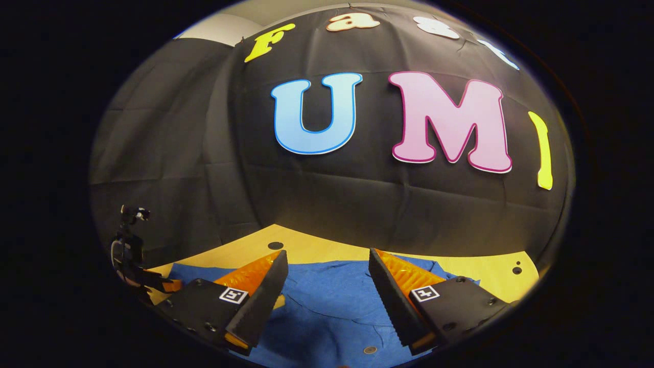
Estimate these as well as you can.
the point at 301,287 distance from lens: 32.0 centimeters
the point at 246,133 observed depth: 56.1 centimeters
far object the point at 406,95 vs the point at 273,98: the point at 273,98
the point at 321,143 distance to camera: 48.8 centimeters
measured depth of the point at 404,121: 36.9 centimeters
the point at 387,192 distance from viewpoint: 44.3 centimeters
est. distance the point at 273,98 to the point at 246,133: 18.7 centimeters
